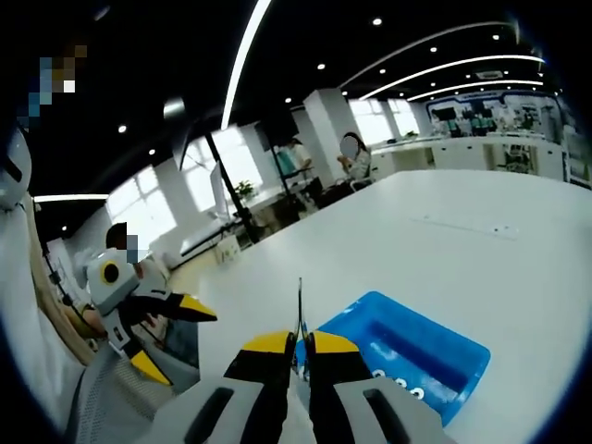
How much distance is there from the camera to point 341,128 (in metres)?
3.64

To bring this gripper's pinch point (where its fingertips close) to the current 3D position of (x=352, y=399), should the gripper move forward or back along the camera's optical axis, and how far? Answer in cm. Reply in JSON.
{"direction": "back", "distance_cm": 8.0}

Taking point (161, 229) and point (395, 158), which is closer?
point (395, 158)

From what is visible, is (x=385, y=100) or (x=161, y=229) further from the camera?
(x=385, y=100)

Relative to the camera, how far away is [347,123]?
3676 millimetres

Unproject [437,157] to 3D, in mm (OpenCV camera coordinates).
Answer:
(1801, -1030, 1915)

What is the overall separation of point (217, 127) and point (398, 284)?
15.191 ft

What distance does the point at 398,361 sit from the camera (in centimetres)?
16.4

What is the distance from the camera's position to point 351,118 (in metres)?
3.70

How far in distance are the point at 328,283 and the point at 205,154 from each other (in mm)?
4347

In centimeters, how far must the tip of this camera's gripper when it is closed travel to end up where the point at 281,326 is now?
19.1

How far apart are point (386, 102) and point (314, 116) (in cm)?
293.5

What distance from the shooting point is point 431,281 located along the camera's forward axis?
0.25 m

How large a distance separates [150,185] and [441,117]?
7.20 metres

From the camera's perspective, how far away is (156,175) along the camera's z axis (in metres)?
3.29

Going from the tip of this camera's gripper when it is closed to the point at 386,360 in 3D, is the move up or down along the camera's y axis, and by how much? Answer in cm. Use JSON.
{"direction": "down", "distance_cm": 7.8}

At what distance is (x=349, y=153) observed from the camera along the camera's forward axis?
1.92 metres

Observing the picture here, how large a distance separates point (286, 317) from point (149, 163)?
4684 millimetres

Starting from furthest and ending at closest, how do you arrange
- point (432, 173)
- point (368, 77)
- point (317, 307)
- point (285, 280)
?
point (368, 77) → point (432, 173) → point (285, 280) → point (317, 307)

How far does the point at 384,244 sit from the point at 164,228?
14.581ft

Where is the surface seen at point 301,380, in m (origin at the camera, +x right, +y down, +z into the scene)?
(0.003, 0.173, 0.189)

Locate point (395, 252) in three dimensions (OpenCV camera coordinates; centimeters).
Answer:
(19.5, 3.2, 35.8)

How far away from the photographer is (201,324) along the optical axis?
36.7cm

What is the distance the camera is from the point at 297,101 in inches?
150.99

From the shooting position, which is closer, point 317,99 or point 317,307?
point 317,307

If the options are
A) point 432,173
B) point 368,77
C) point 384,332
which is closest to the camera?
point 384,332

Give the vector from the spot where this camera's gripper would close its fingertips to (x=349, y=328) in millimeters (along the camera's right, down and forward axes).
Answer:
(57, 49, 86)
